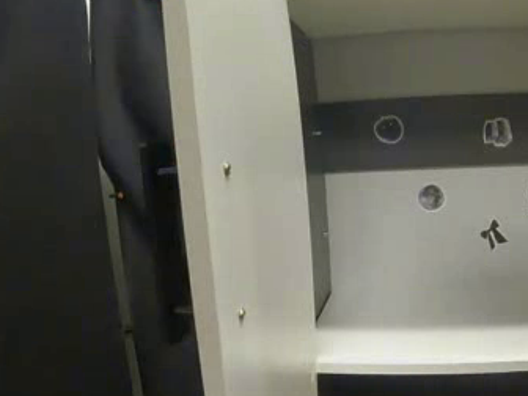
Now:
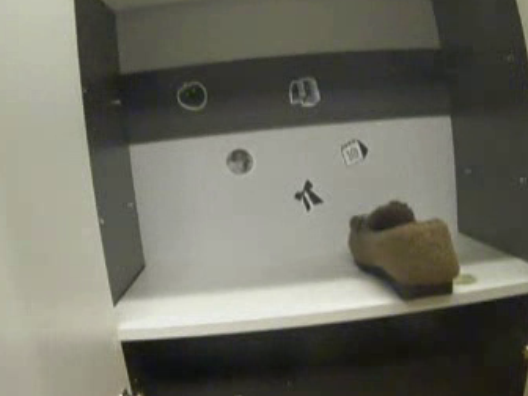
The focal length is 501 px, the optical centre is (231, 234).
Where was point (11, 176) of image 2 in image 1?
[257, 245]
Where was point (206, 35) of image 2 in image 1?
[403, 68]
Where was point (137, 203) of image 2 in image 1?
[330, 232]
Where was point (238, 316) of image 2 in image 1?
[427, 360]
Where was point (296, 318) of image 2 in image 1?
[479, 366]
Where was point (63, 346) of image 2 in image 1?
[280, 390]
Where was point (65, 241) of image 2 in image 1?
[288, 292]
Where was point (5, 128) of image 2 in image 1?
[253, 199]
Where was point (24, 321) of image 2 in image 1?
[259, 376]
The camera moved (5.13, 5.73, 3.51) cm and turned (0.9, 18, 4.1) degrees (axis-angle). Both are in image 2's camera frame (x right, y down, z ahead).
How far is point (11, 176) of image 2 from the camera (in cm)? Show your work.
Match in image 1: (257, 245)
Lens distortion: too large to triangulate
Estimated depth ≈ 29.3 cm
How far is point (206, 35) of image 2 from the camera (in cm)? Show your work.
Match in image 1: (403, 68)
Lens distortion: too large to triangulate
Estimated depth ≈ 69.3 cm
